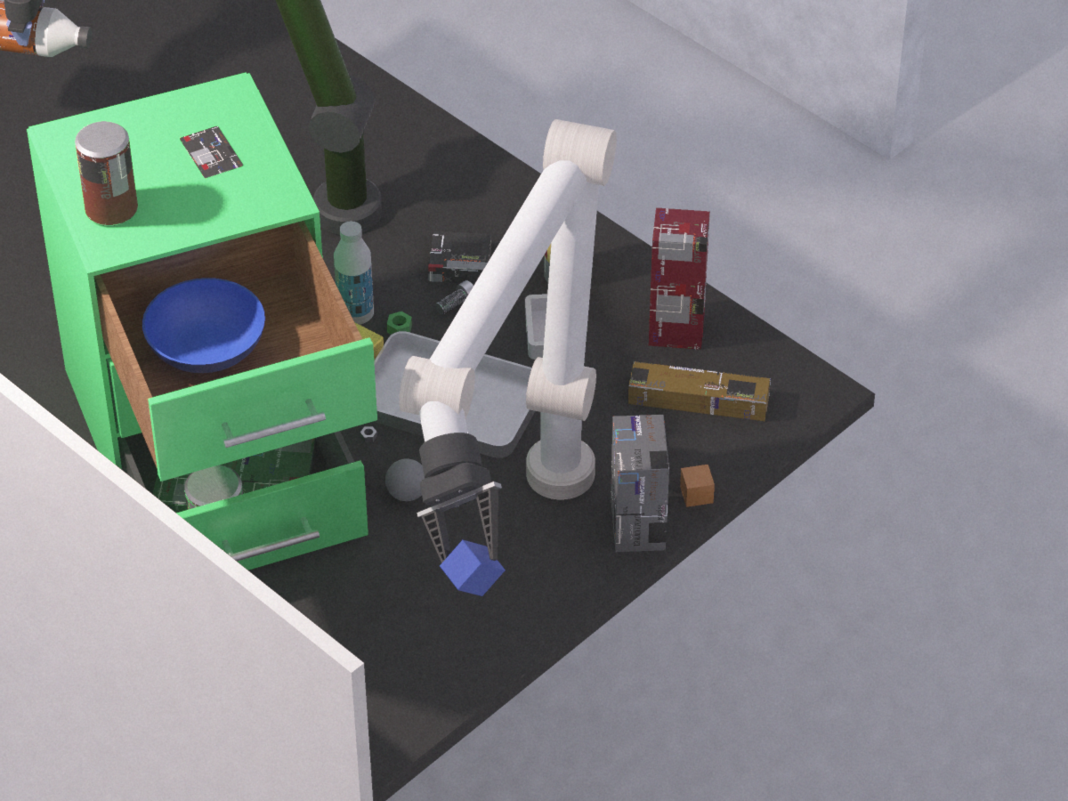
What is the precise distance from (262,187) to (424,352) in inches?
19.73

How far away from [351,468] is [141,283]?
0.358 meters

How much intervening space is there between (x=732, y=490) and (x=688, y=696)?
97.6 centimetres

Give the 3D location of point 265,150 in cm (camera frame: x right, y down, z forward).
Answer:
(-34.2, -31.8, 394.0)

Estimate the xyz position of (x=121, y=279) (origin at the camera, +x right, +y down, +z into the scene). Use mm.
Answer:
(-520, -153, 3890)

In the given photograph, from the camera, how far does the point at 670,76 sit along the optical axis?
6.106 m

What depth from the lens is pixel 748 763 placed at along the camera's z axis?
4950 millimetres

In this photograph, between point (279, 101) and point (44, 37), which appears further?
point (279, 101)

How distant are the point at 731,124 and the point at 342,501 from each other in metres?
2.203

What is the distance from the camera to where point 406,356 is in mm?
4305

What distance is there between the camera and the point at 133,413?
13.020 ft

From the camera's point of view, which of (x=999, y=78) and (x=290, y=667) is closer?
(x=290, y=667)

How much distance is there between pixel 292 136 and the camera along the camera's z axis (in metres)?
4.625

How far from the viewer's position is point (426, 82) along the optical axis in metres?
6.094

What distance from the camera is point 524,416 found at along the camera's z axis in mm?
4198

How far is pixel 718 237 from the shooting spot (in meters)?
5.789

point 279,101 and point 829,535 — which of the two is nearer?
point 279,101
